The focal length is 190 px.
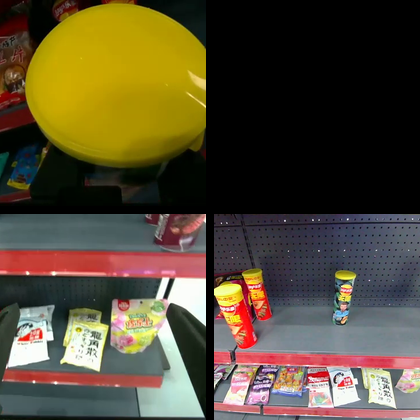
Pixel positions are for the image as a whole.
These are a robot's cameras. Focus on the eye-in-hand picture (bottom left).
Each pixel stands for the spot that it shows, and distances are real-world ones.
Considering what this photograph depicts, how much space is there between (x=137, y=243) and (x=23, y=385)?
0.924 m

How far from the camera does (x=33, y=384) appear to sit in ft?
3.211

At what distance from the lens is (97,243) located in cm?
33.7

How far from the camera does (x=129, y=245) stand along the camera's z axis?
1.103 feet

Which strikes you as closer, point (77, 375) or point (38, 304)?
point (77, 375)

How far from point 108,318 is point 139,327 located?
0.645 feet

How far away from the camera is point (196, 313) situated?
5.356 feet

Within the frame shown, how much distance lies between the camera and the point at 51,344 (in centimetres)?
68.3

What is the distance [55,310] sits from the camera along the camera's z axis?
0.808m

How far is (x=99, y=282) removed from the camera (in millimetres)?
732

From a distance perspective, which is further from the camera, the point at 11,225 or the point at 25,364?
the point at 25,364

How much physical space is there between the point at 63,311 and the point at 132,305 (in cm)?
33.5

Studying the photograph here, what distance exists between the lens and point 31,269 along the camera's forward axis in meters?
0.319

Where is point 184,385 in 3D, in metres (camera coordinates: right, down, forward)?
(0.472, 0.403, 1.197)

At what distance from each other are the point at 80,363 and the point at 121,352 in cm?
15.8

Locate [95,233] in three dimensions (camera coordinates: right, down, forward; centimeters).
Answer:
(-1.5, -16.3, 37.5)

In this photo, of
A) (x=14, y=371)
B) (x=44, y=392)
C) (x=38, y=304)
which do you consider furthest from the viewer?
(x=44, y=392)
